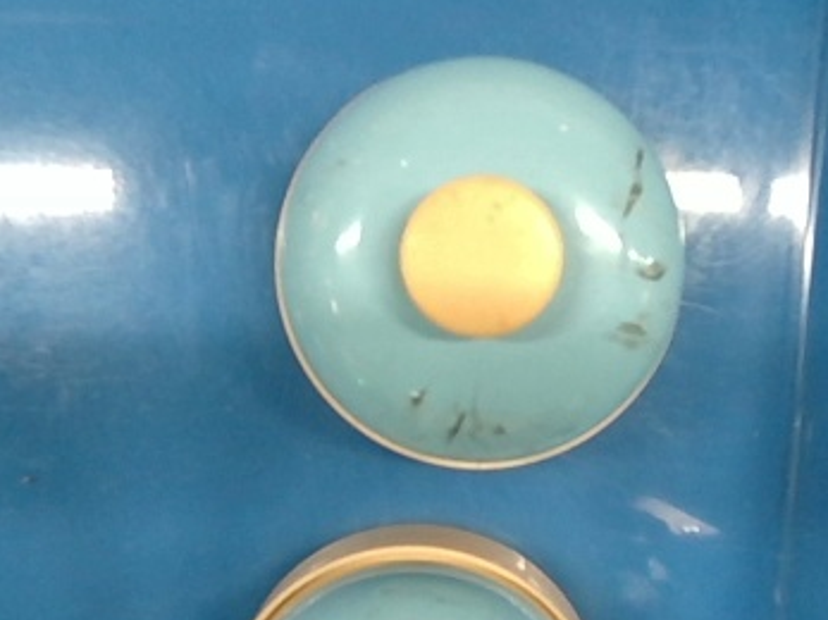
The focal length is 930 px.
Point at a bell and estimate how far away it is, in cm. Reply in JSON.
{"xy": [480, 261], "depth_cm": 11.3}
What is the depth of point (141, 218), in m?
0.157
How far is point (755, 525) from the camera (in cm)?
15.9
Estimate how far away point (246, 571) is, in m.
0.161
